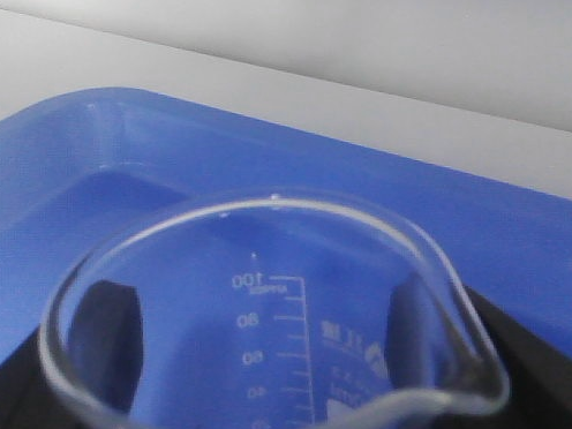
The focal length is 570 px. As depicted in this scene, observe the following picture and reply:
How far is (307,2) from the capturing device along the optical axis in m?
0.330

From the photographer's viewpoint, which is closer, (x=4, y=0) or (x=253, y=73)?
(x=253, y=73)

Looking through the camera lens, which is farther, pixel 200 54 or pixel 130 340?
pixel 200 54

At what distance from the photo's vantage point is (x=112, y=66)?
1.180 feet

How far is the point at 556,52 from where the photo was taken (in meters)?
0.282

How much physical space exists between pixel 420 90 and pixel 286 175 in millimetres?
149

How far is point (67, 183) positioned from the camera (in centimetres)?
24.1

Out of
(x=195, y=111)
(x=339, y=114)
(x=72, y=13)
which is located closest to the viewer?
(x=195, y=111)

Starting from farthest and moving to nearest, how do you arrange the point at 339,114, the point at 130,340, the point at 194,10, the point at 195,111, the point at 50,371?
the point at 194,10
the point at 339,114
the point at 195,111
the point at 130,340
the point at 50,371

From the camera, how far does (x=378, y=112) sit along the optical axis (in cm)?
29.5

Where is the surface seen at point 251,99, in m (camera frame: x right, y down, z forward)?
(-0.019, -0.063, 0.310)

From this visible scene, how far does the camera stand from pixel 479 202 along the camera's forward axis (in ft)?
0.618

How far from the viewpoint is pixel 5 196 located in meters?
0.222

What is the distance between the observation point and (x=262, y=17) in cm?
35.1

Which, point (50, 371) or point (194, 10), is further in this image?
point (194, 10)

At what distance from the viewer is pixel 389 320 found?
11.7 centimetres

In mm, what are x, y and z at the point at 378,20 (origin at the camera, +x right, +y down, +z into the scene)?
(52, -109, 316)

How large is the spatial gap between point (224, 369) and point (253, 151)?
84 millimetres

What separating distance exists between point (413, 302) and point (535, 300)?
102mm

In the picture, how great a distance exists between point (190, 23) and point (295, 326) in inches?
11.60

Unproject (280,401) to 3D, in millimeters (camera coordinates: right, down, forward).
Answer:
(-1, 45, 141)

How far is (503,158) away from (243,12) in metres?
0.188

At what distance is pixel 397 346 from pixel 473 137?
7.31 inches
